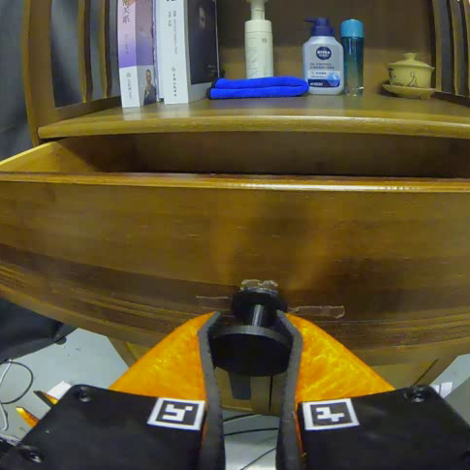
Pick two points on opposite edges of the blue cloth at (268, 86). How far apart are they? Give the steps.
Physical size ≈ 13.2 cm
Edges: (210, 89), (307, 85)
Size in pixels = sqrt((307 - 210)^2 + (89 - 85)^2) = 97 px
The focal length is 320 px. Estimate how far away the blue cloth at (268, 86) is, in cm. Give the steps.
Depth = focal length * physical size / size in pixels = 320 * 13.2 / 97 = 43.5 cm
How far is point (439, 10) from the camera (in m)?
0.405
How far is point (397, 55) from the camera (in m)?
0.491
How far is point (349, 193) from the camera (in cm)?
12.6
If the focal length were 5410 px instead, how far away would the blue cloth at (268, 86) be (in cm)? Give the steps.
Depth = focal length * physical size / size in pixels = 5410 * 13.2 / 97 = 736.2 cm
